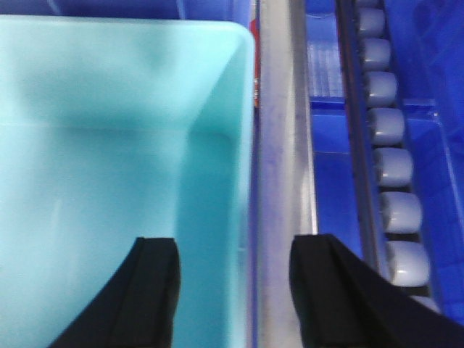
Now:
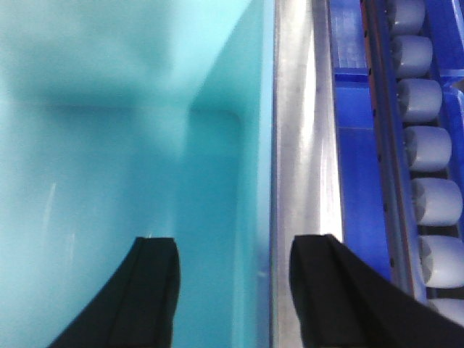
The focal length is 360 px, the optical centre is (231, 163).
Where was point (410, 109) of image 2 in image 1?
[378, 133]
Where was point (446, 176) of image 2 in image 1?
[409, 190]
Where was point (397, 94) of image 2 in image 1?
[367, 121]
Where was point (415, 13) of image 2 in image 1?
[383, 53]
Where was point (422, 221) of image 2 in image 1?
[388, 229]
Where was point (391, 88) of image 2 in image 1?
[363, 115]
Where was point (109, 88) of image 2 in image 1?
[121, 115]
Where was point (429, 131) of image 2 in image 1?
[394, 152]
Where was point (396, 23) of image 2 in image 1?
[366, 61]
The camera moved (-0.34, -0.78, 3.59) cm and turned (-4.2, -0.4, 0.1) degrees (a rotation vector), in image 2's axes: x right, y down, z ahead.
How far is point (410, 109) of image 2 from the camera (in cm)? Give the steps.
Same point in image 1: (378, 133)
Lens distortion: small
Corrected for the turn = (378, 133) rotated by (4.2, 0.4, -0.1) degrees = (382, 106)
Disparity in x = 382 - 410 = -28 px
Pixels from centre = 382 - 231 = 151 px
Depth = (focal length * move right - pixels from centre * move ahead) / disparity = (360 * (-0.34) - 151 * 3.59) / (-28) = (-122.4 - 542.09) / (-28) = -664.49 / (-28) = 23.7 cm
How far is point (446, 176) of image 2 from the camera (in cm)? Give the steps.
Same point in image 1: (409, 190)
Lens distortion: small
Corrected for the turn = (409, 190) rotated by (4.2, 0.4, -0.1) degrees = (412, 163)
Disparity in x = 412 - 446 = -34 px
Pixels from centre = 412 - 231 = 181 px
Depth = (focal length * move right - pixels from centre * move ahead) / disparity = (360 * (-0.34) - 181 * 3.59) / (-34) = (-122.4 - 649.79) / (-34) = -772.19 / (-34) = 22.7 cm
